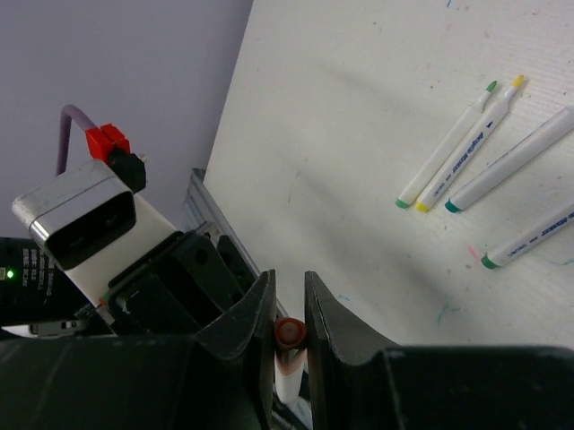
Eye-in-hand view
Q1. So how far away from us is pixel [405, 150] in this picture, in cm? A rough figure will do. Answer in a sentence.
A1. The range from the camera to pixel [405, 150] is 30 cm.

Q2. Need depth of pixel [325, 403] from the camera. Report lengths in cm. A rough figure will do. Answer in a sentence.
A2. In this image, the depth of pixel [325, 403] is roughly 6 cm.

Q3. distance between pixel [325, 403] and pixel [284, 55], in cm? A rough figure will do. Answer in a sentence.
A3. The distance of pixel [325, 403] from pixel [284, 55] is about 47 cm.

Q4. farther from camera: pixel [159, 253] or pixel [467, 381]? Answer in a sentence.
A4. Seen from the camera, of pixel [159, 253] and pixel [467, 381] the further one is pixel [159, 253].

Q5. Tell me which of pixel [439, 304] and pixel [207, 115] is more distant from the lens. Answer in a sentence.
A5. Looking at pixel [439, 304] and pixel [207, 115], the one further back is pixel [207, 115].

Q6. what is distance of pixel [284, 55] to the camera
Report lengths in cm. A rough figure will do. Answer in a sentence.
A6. The photo places pixel [284, 55] at a depth of 46 cm.

